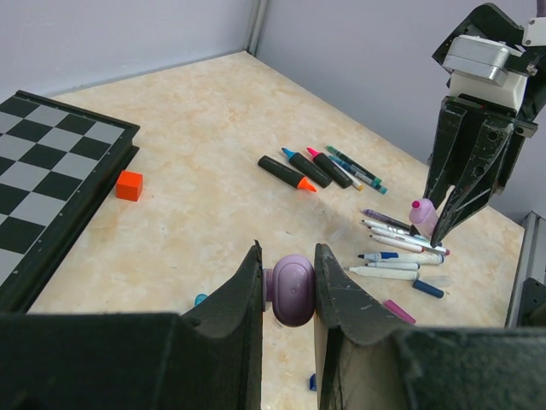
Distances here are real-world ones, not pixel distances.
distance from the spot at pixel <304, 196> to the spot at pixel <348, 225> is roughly 79 millimetres
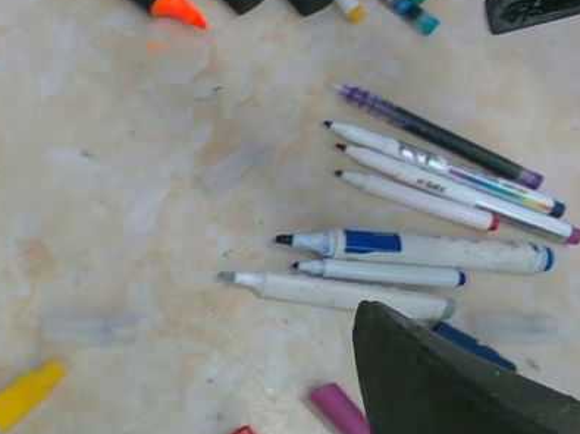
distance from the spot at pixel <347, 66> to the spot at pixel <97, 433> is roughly 236 millimetres
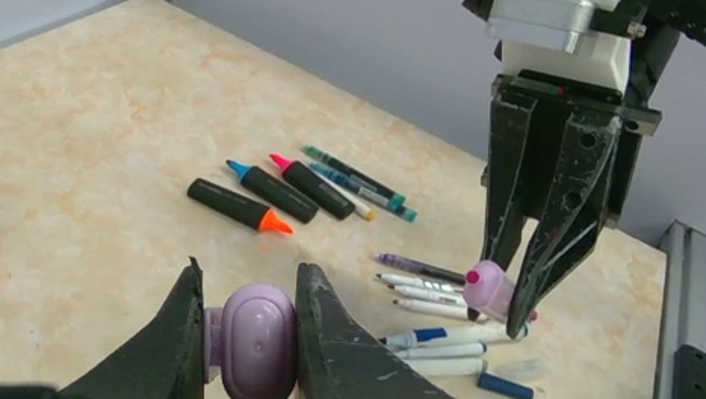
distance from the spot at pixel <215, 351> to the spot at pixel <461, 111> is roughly 747 millimetres
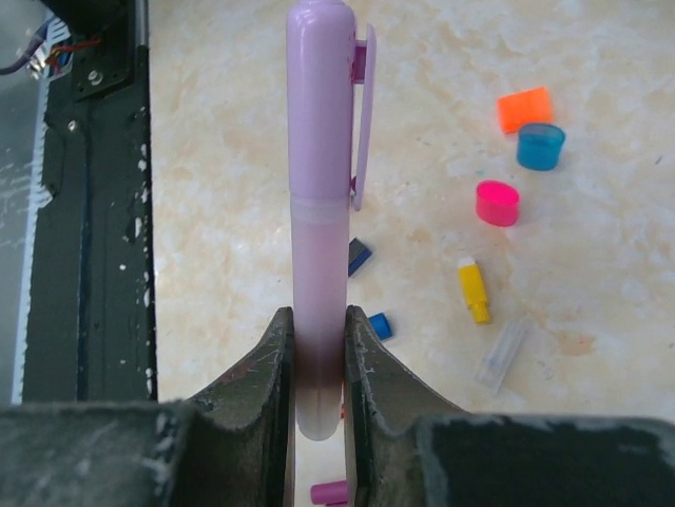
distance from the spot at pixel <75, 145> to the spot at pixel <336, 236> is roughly 421 millimetres
